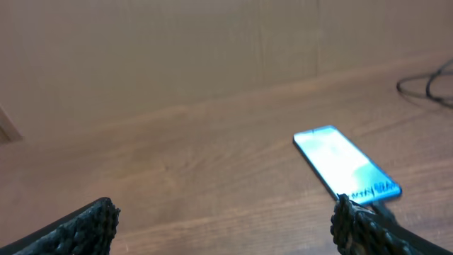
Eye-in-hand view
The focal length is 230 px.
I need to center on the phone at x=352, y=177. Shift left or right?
Right.
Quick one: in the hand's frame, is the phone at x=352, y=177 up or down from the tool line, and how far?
Down: 11.5 cm.
